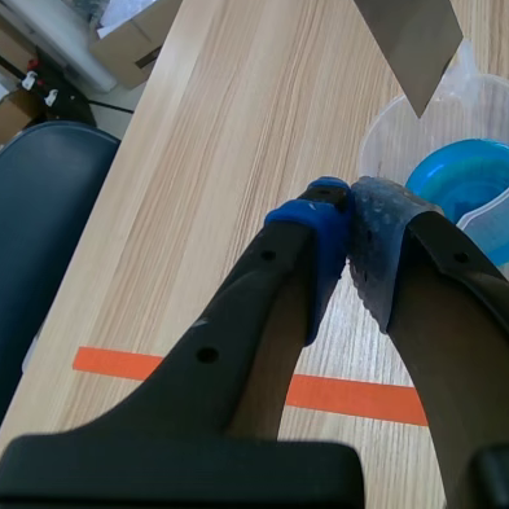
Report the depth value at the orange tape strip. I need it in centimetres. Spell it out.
twenty-nine centimetres

